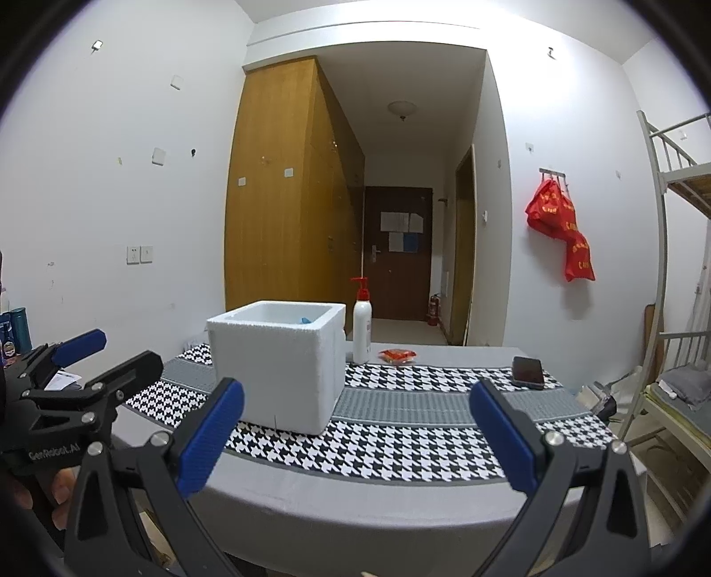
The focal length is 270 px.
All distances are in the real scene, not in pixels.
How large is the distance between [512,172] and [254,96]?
189.1 centimetres

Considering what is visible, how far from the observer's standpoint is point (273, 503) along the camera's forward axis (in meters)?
0.224

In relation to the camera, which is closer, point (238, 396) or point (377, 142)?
point (238, 396)

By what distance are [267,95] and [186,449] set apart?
2.243m

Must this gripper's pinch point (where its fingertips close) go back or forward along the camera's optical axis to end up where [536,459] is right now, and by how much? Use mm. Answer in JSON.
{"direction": "back", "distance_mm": 72}

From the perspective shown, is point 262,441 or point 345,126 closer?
point 262,441

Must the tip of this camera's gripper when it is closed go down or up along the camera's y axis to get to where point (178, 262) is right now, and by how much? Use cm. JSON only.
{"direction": "up", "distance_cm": 26.7}

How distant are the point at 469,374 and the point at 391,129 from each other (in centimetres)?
329.5

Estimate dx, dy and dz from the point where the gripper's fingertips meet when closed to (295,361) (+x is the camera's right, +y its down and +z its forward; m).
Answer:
(-0.078, 0.039, 0.207)

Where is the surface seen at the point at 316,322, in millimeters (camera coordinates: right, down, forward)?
(-52, 26, 357)

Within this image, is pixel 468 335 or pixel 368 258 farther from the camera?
pixel 368 258

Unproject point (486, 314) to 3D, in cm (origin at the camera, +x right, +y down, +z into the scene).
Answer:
(93.5, 8.6, 179.2)

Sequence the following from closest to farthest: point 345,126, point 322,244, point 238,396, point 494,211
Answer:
point 238,396 → point 494,211 → point 322,244 → point 345,126

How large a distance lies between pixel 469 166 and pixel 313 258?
1.730 m

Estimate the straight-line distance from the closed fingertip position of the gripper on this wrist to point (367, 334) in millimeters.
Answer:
494

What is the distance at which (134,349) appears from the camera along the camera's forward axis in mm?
1010

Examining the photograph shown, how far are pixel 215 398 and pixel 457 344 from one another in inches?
124.80

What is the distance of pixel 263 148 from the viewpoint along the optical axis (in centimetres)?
159.4

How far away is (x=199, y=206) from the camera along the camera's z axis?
143.6 centimetres

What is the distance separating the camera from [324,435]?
358 mm

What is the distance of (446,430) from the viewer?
0.368 m

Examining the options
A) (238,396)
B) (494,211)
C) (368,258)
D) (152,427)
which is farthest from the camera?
(368,258)

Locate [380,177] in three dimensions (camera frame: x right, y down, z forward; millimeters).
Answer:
(383, -1943, 3924)

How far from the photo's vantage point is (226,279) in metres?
1.801

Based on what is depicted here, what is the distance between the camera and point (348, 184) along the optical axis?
294.4 centimetres

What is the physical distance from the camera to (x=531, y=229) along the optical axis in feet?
4.261

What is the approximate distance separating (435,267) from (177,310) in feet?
11.582
